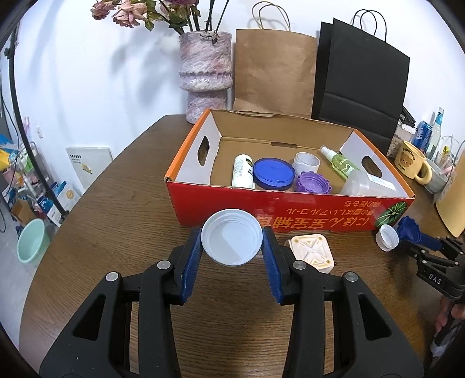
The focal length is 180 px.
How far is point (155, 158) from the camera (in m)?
0.312
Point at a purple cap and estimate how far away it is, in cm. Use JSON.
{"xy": [309, 181], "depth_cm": 24.1}
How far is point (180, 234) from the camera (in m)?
0.193
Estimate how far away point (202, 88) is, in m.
0.350
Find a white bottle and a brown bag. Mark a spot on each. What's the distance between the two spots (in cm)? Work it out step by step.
White bottle: at (243, 172), depth ≈ 23.7 cm
Brown bag: at (275, 62), depth ≈ 34.2 cm
Difference across the image ≈ 28.5 cm
Depth difference = 34.2 - 23.7 = 10.5 cm
Distance = √(difference across the image² + depth difference²) = √(28.5² + 10.5²) = 30.4 cm
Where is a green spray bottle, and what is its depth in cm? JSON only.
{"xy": [343, 166], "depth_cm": 27.4}
